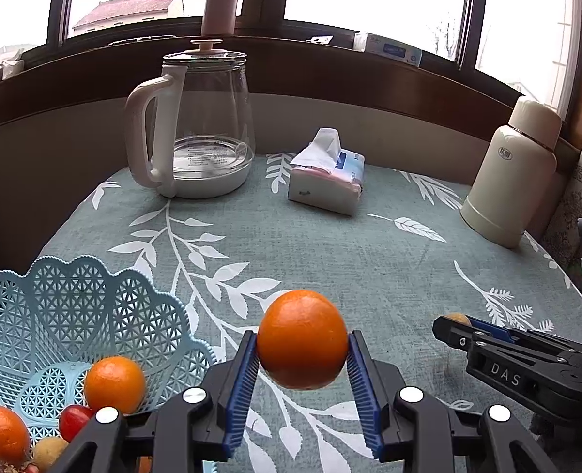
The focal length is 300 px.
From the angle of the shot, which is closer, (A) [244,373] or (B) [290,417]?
(A) [244,373]

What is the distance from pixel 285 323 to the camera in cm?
10.6

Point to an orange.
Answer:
[302, 340]

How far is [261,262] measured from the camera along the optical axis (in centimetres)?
28.8

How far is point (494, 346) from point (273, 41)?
569 millimetres

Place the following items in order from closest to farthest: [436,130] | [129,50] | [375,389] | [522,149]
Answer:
[375,389], [522,149], [129,50], [436,130]

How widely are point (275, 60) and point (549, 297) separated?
61.0cm

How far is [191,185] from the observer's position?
37.0cm

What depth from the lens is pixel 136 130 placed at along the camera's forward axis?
0.912 feet

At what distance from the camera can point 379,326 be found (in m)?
0.24

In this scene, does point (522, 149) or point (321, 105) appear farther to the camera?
point (321, 105)

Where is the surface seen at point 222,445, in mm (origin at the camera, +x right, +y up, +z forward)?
(-17, -50, 58)

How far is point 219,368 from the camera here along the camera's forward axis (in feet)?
0.29

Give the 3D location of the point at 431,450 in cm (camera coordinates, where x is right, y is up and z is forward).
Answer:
(3.1, -4.7, 4.8)

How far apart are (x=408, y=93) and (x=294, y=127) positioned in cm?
25.6

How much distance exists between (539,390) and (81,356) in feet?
0.94

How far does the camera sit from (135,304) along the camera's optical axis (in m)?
0.19

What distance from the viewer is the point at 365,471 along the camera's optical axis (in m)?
0.14
